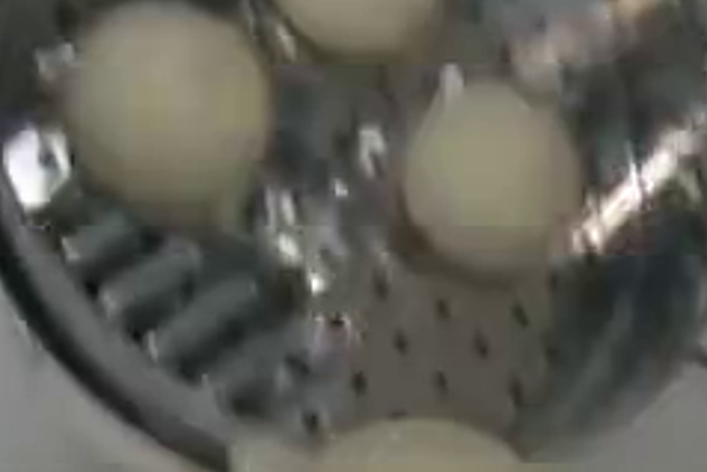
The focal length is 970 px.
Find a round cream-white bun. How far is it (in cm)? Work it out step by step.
Position in the image: (170, 93)
Edge pixels: (127, 202), (206, 13)
Span in pixels = sqrt((206 - 127)^2 + (202 - 13)^2) = 205 px
Physical span ≈ 7.3 cm
Depth = focal length * physical span / span in pixels = 970 * 7.3 / 205 = 34.5 cm
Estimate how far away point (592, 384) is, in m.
0.36
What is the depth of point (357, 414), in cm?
37.3
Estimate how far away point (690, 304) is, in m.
0.35
